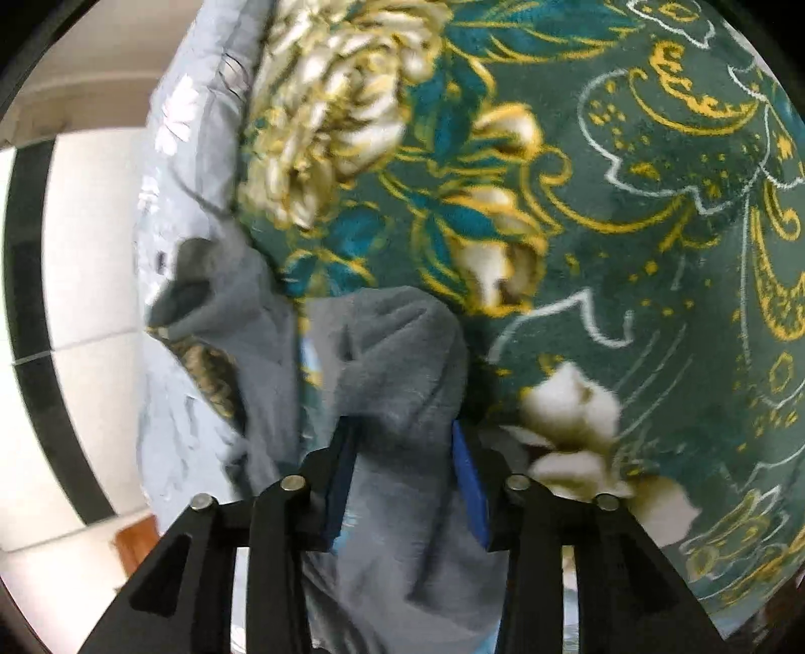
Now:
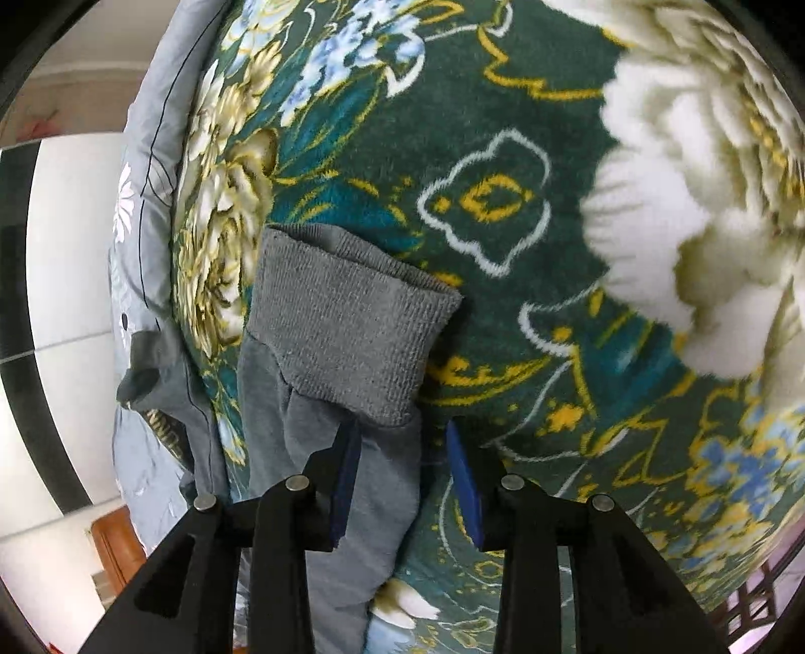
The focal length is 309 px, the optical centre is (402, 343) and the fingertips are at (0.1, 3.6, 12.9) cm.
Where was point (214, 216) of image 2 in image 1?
[334, 64]
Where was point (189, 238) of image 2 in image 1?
[279, 111]
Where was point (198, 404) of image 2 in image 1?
[275, 306]
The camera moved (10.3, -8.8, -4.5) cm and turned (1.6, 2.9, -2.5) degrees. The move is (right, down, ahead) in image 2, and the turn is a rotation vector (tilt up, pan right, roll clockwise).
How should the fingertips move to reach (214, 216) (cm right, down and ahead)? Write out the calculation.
Same point in image 1: (334, 64)
Lens distortion: too large to triangulate
Estimated depth ≈ 19.7 cm
Right of the camera ≈ -14.9 cm
Down from the camera ≈ -10.0 cm
Offset = (right, down, depth) − fingertips = (-14.9, -10.0, 19.7) − (0.1, 3.6, 12.9) = (-15.0, -13.6, 6.8) cm
Would closing now pinch that exact spot? no
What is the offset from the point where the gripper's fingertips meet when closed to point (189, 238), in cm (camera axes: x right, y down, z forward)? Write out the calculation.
Same point in image 1: (279, 111)
Lens distortion: too large to triangulate
Estimated depth ≈ 23.3 cm
Right of the camera ≈ -20.4 cm
Down from the camera ≈ -10.1 cm
Offset = (right, down, depth) − fingertips = (-20.4, -10.1, 23.3) − (0.1, 3.6, 12.9) = (-20.5, -13.7, 10.4) cm
Would closing now pinch that exact spot? no
